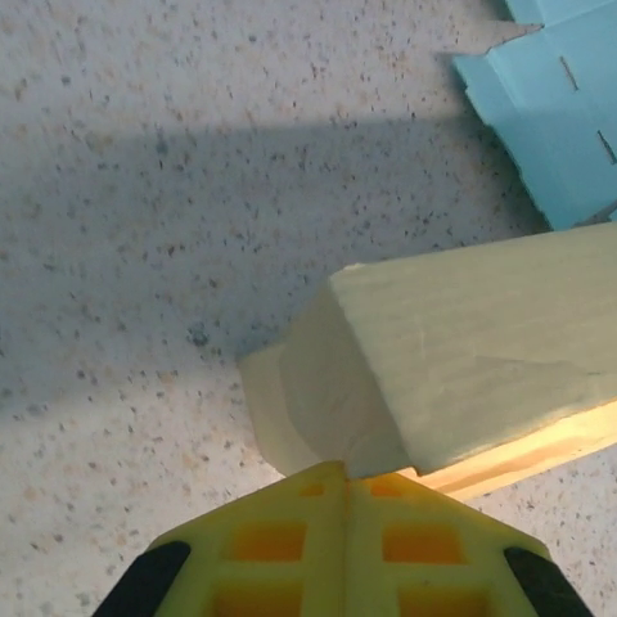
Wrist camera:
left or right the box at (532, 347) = right
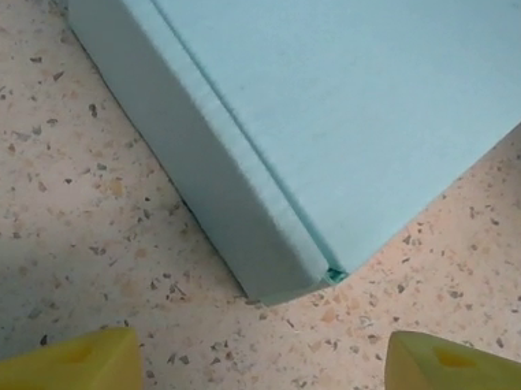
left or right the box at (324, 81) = right
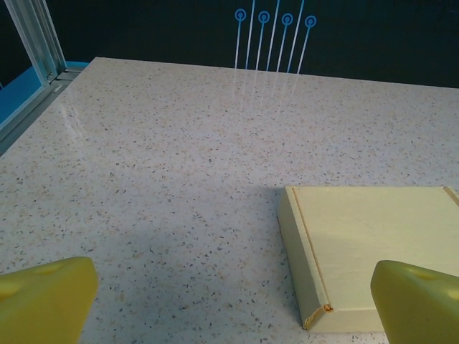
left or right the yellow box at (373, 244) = right
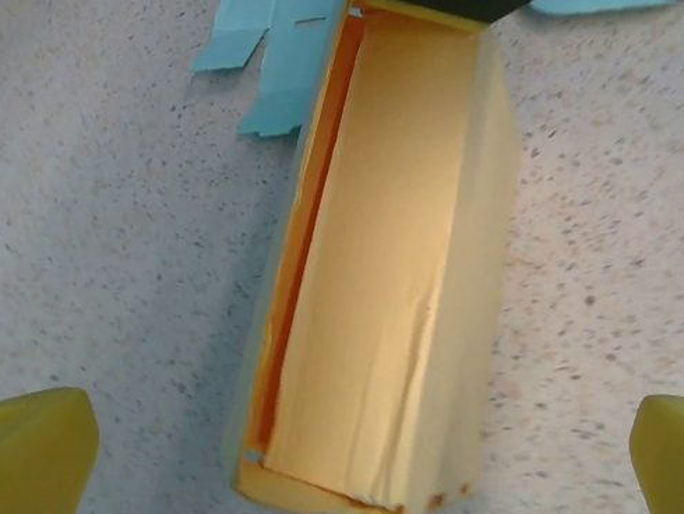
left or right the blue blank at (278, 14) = left
